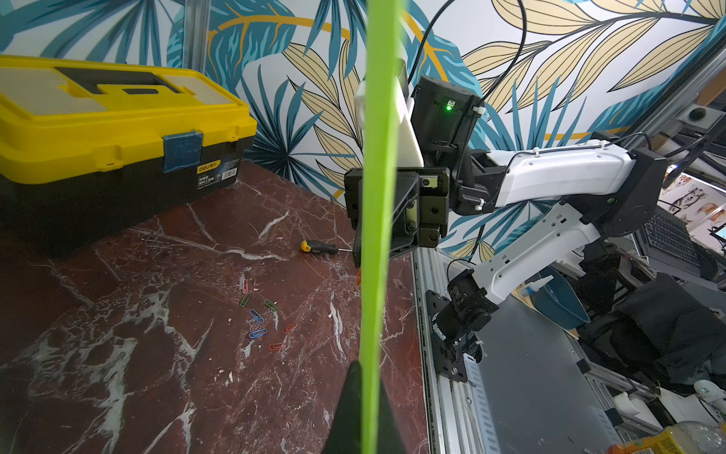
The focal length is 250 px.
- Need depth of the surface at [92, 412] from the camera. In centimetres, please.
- 26 cm
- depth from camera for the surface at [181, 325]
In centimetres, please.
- 35 cm
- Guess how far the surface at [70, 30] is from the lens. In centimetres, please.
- 39 cm
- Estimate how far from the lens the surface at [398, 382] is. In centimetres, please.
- 44 cm
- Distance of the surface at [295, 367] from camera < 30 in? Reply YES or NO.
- YES
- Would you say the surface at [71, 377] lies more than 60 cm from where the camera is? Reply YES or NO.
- NO
